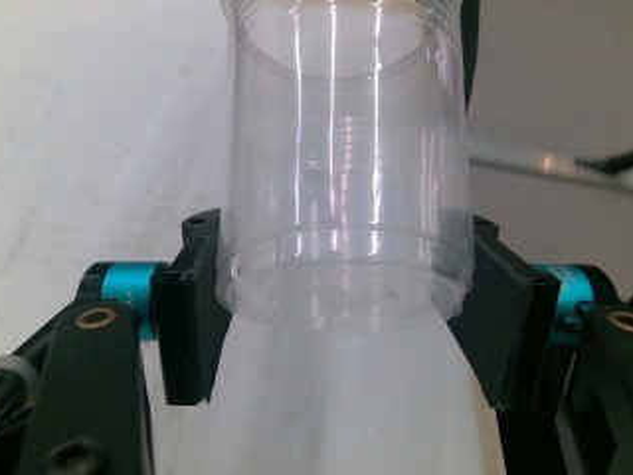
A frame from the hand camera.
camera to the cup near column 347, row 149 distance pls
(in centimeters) approximately 8.5 cm
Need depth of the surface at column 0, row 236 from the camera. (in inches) approximately 9.7 in
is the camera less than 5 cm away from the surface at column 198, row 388 no
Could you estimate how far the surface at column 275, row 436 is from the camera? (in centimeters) approximately 19.6 cm
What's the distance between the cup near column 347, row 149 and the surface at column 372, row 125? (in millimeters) approximately 7 mm
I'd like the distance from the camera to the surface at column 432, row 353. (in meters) approximately 0.231 m
